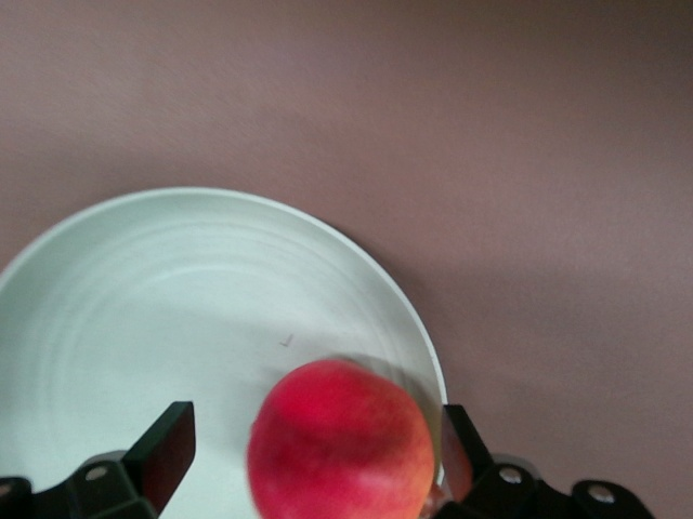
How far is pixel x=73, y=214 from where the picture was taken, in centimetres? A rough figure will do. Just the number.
20

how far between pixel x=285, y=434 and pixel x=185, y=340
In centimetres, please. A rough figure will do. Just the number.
8

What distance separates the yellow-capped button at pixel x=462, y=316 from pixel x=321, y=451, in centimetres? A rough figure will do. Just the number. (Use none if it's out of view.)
none

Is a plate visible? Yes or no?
Yes

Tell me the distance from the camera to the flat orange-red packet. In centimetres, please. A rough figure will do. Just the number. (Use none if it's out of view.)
none

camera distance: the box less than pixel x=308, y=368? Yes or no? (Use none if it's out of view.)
none

